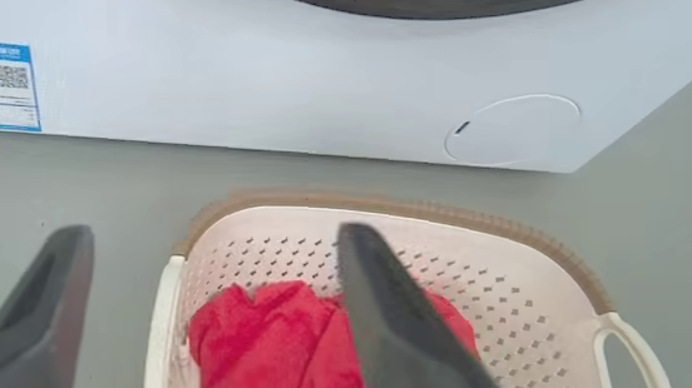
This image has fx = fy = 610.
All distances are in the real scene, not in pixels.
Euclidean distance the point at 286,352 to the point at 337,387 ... 5 centimetres
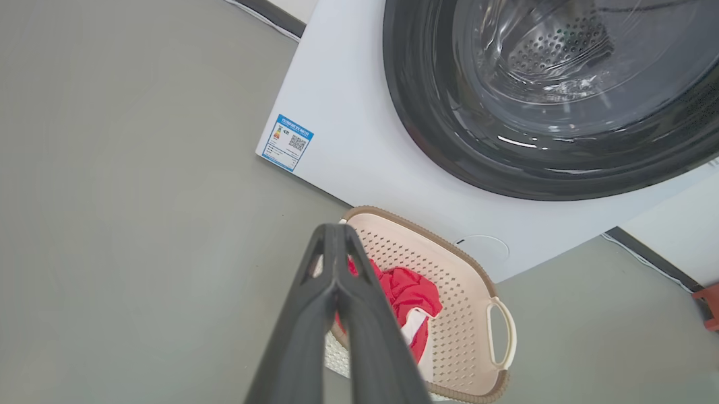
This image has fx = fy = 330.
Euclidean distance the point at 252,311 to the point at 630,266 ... 150 centimetres
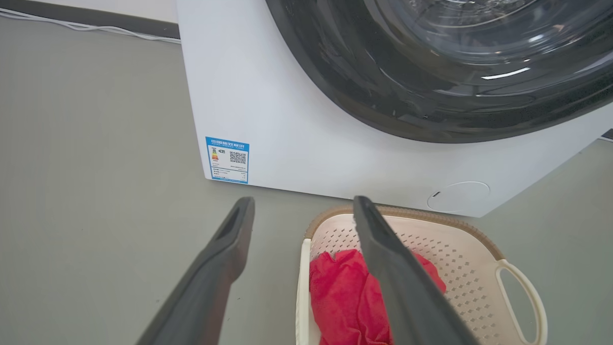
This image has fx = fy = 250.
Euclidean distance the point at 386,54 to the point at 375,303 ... 35 centimetres
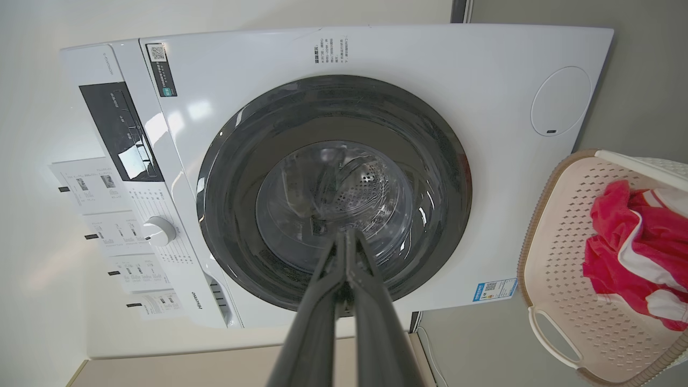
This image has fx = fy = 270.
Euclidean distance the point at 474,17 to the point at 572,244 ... 75 centimetres
